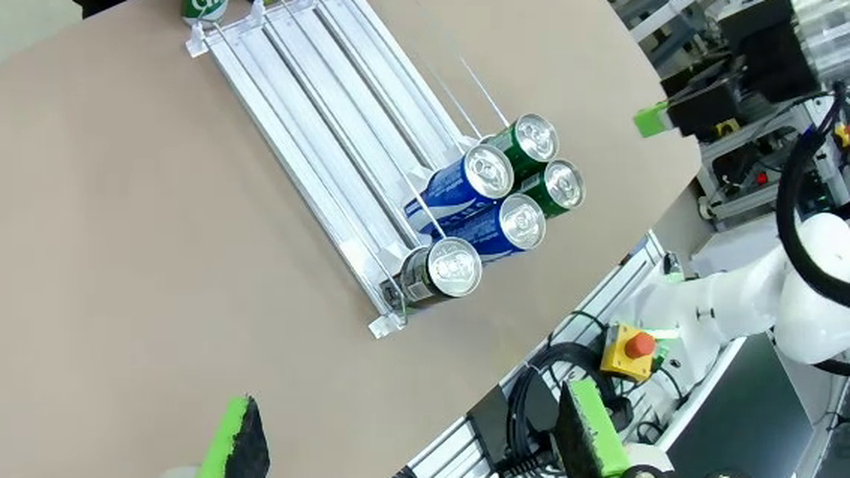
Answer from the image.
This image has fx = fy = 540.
The z-distance from the camera to the rack at x=342, y=104 is 59.5 cm.
The width of the Pepsi can at x=462, y=189 is 5.0 cm.
